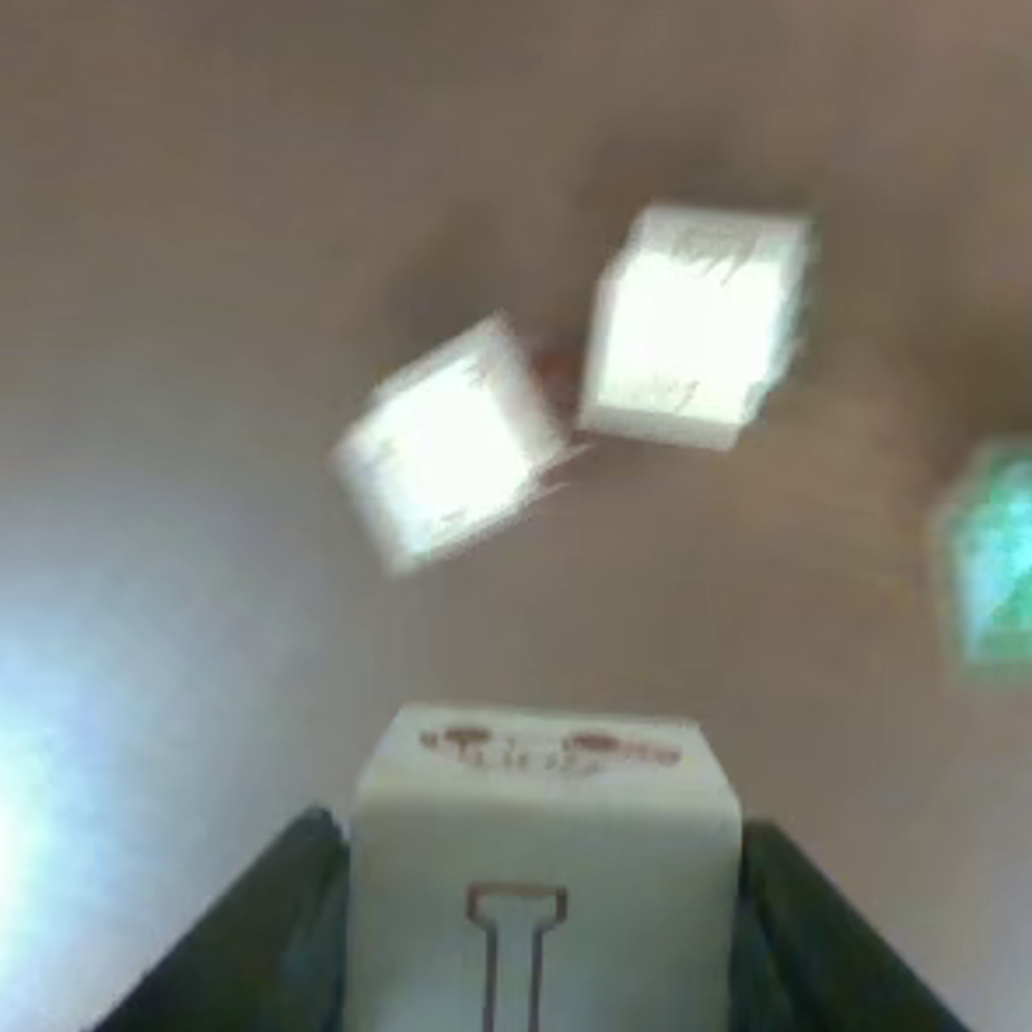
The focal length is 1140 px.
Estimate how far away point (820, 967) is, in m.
0.067
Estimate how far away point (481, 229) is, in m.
0.253
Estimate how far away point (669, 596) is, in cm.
24.4
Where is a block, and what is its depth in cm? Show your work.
Position in the image: (694, 334)
Edge pixels: (594, 310), (795, 339)
Span in the image = sqrt((795 - 594)**2 + (339 - 310)**2) = 203 px
Physical span ~ 3.8 cm
Depth = focal length * physical span / span in the image = 1140 * 3.8 / 203 = 21.3 cm
